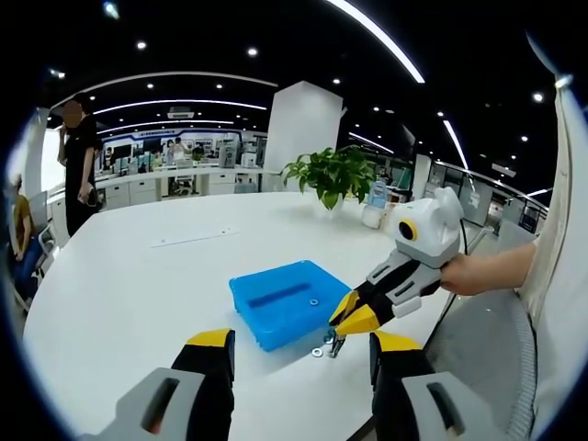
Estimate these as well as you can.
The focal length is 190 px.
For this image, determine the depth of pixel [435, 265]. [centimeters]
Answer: Looks like 17 cm.
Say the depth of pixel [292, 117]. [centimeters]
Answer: The camera is 261 cm from pixel [292, 117].
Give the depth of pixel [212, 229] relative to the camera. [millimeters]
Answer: I'd estimate 581 mm.
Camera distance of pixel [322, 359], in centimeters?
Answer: Maybe 23 cm.
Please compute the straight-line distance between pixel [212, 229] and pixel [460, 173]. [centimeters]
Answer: approx 589 cm
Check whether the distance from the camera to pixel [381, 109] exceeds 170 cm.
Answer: Yes.
